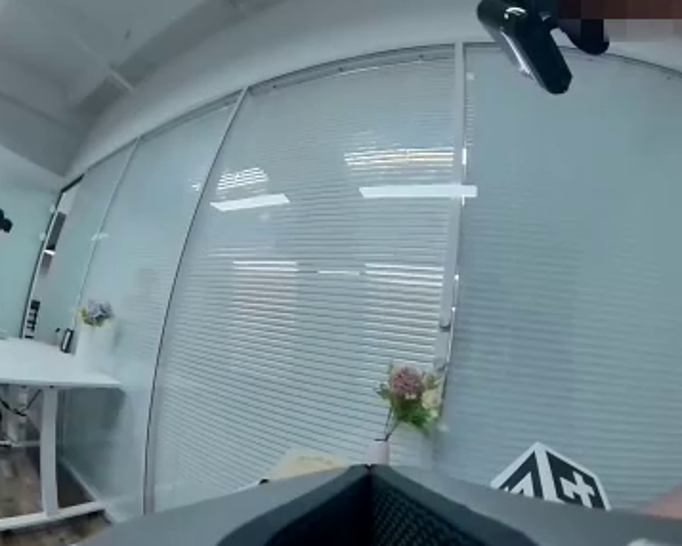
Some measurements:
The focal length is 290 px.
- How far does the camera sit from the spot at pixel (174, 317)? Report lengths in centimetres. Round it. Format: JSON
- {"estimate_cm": 113}
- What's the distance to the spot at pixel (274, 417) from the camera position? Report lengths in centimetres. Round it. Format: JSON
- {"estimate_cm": 81}
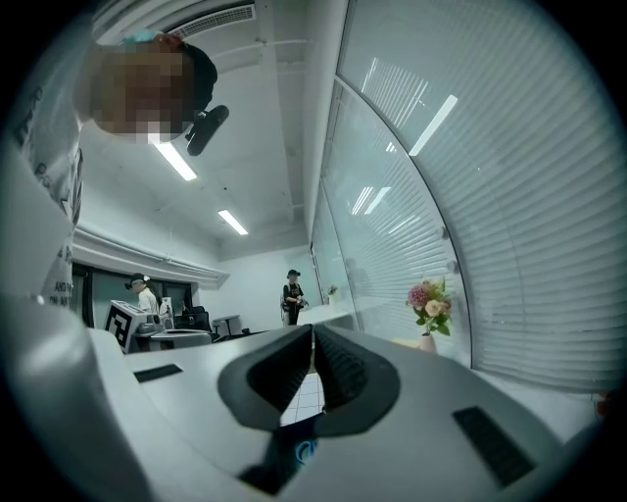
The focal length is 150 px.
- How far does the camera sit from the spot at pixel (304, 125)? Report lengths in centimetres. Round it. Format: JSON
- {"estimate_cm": 194}
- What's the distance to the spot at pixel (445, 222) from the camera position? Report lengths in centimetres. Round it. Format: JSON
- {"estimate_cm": 36}
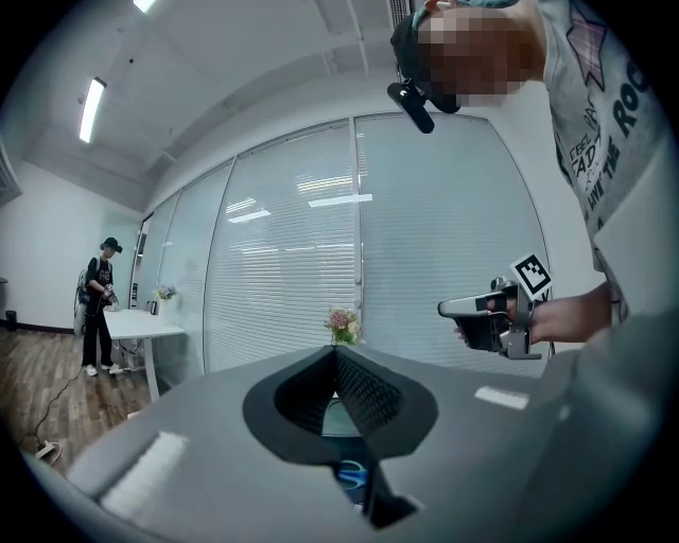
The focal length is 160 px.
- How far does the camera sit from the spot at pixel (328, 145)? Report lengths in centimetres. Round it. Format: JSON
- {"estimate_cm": 95}
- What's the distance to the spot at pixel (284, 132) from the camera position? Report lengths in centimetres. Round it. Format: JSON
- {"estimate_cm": 109}
